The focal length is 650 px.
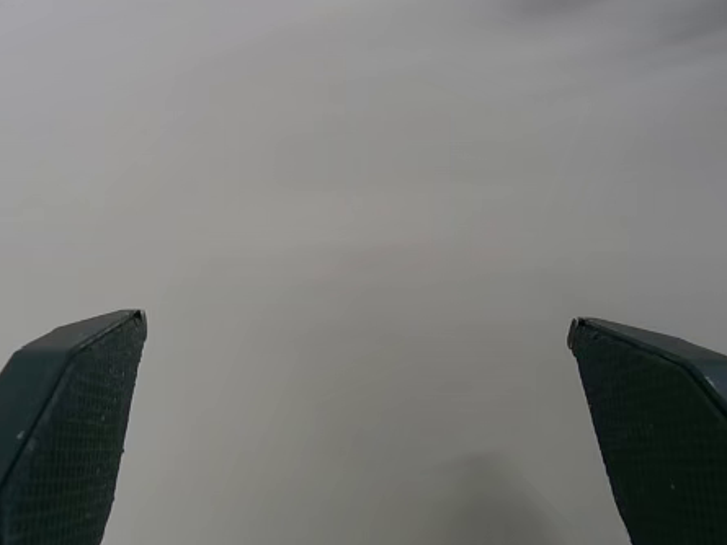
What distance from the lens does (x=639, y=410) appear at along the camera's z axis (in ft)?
0.27

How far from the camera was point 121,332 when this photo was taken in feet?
0.29

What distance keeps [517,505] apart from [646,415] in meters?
0.03

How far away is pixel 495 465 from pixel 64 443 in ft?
0.22

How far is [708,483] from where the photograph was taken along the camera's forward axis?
71mm

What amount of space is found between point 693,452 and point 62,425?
0.227 feet

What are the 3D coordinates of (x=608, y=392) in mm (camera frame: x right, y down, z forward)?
(34, 17, 92)

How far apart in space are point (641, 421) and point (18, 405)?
7.3 cm

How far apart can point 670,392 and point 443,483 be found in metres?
0.04

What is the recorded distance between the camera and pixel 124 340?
8.9 centimetres

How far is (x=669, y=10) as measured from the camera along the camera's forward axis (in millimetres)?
216

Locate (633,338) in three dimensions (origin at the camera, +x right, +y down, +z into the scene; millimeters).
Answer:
(36, 9, 88)

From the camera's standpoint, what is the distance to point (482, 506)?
9.9 centimetres

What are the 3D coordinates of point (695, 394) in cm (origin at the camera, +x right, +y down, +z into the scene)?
(3.6, 1.3, 7.2)

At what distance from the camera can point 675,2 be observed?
219 mm

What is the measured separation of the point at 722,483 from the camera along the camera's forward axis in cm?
6.9

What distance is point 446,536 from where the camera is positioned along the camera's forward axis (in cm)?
9.7
